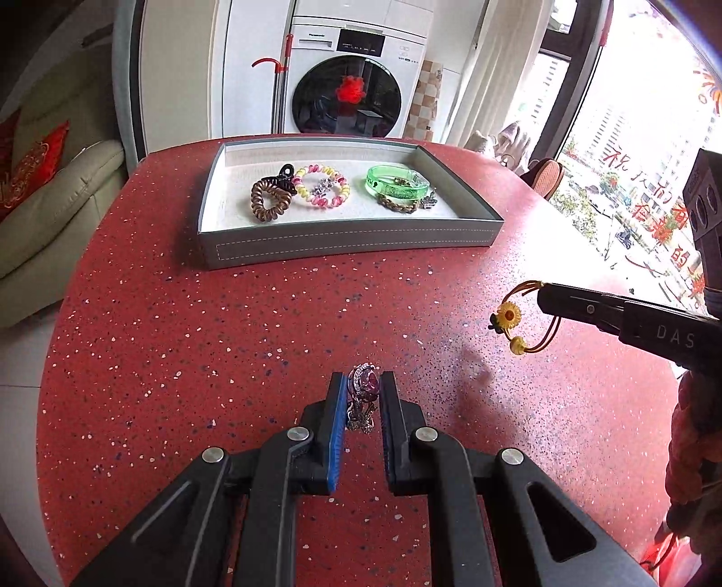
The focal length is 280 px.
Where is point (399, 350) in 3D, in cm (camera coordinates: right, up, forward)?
(2.3, -2.7, 18.3)

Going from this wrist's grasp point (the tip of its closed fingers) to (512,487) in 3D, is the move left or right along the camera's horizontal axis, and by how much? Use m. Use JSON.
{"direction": "right", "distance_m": 0.039}

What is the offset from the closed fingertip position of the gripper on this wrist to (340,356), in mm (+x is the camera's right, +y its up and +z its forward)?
(-15, 5, 42)

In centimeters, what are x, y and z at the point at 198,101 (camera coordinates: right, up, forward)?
(-53.8, 67.3, 59.5)

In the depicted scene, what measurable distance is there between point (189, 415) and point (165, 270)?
12.8 centimetres

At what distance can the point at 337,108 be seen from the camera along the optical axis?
996 millimetres

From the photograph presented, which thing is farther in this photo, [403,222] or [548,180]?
[548,180]

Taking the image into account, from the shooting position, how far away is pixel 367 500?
121 millimetres

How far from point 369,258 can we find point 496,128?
3.826 feet

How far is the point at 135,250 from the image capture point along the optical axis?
0.642ft

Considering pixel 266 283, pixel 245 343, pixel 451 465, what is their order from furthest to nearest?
1. pixel 266 283
2. pixel 245 343
3. pixel 451 465

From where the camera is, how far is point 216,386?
143 mm

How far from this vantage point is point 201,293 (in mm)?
181

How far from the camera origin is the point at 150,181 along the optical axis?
27.4 centimetres

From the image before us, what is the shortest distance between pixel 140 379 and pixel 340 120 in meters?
1.28

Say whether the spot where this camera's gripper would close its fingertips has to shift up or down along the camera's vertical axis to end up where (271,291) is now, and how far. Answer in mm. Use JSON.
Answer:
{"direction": "up", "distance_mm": 48}

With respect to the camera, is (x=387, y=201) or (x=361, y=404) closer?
(x=361, y=404)

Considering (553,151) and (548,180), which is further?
(553,151)

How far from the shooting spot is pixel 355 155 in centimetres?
35.8

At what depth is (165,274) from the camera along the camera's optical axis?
18.6 centimetres

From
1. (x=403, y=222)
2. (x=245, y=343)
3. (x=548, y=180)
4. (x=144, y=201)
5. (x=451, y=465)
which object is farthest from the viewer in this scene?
(x=548, y=180)

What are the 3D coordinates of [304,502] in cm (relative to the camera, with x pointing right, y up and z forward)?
(-3.0, -9.8, 11.4)

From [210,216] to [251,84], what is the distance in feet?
3.59

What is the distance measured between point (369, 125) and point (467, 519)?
1392mm

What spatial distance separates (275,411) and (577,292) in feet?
0.61

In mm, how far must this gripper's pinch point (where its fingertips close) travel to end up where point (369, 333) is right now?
59

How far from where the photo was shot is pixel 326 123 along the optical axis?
3.434ft
